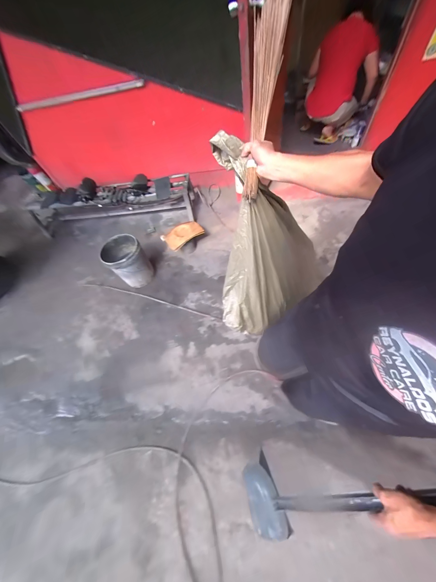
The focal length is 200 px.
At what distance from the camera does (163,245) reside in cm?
200.0

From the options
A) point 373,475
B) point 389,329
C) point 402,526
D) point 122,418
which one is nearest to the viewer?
point 389,329

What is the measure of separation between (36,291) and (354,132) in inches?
120.28

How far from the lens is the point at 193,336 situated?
143.9cm

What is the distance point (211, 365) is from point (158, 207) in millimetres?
1613

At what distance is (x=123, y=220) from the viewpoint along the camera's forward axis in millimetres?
2083

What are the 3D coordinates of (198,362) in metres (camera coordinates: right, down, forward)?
(-0.129, 0.479, 1.345)

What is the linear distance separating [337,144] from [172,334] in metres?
2.229

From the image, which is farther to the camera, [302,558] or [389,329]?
[302,558]

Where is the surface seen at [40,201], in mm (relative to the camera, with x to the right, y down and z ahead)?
(-1627, -823, 1830)

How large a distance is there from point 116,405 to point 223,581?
36.55 inches

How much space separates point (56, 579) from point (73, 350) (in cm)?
110.3

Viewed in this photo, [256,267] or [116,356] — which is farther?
[116,356]

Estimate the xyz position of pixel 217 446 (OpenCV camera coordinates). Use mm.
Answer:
(-2, 850, 1089)

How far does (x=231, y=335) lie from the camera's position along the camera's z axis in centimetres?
141.9

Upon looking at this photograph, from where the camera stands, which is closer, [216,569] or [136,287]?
[216,569]

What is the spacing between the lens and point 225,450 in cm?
107.5

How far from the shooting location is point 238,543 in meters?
0.857

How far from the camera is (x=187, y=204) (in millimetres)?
2000

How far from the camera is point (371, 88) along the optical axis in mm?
1638

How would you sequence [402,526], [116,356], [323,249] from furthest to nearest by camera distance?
[323,249], [116,356], [402,526]

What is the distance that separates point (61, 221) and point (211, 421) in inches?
93.94

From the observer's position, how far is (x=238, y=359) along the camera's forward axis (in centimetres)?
131.6
